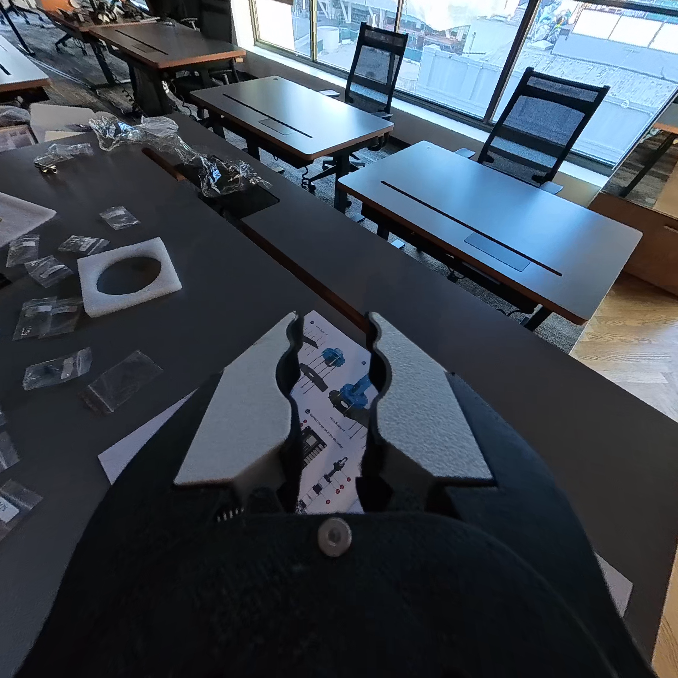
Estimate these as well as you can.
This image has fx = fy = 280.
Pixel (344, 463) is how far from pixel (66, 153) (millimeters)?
Roughly 851 millimeters.
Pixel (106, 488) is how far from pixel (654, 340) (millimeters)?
Roughly 2659 millimeters.
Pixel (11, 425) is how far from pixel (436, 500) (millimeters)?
Roughly 430 millimeters.
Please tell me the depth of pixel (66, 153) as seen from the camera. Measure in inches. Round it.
Roughly 24 inches.
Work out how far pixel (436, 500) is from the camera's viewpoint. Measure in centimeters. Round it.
Roughly 6 centimeters.
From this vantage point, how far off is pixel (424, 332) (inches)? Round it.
Roughly 16 inches.
